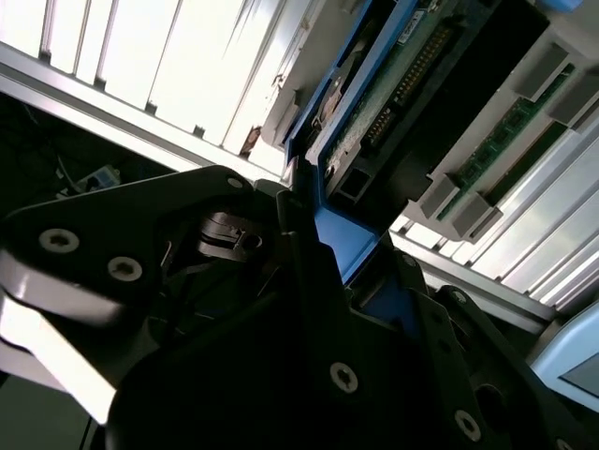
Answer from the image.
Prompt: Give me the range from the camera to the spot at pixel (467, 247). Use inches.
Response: 13.9in

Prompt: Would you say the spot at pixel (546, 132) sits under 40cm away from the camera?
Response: yep

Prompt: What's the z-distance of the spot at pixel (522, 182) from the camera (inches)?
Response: 12.5in

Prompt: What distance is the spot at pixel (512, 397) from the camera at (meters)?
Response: 0.093m

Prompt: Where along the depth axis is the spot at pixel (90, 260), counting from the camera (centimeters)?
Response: 6.6cm

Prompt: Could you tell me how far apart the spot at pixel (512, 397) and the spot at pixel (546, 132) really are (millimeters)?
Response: 260mm

